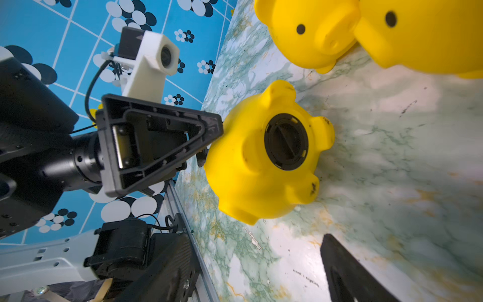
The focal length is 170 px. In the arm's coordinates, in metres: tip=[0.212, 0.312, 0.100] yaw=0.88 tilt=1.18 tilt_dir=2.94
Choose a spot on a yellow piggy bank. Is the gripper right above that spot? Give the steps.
Yellow piggy bank: at (426, 35)
Spot straight below the gripper: (330, 245)
Error right in the image ~ 0.101 m
Error up in the image ~ 0.088 m
Image right, in the arm's axes = (cos(yaw), sin(yaw)) = (cos(0.88), sin(0.88)) = (0.637, 0.771)
Image up, in the arm's axes = (-sin(yaw), cos(yaw)) = (-0.771, 0.637)
Move = error right * image right + error up * image up = 0.101 * (0.637, 0.771) + 0.088 * (-0.771, 0.637) = (-0.004, 0.134) m
Goal = tip + move = (0.212, 0.312) + (-0.004, 0.134) = (0.208, 0.446) m
Length of the move = sqrt((-0.004)**2 + 0.134**2) = 0.134 m
Lined up (within 0.02 m)? 0.134 >= 0.02, so no
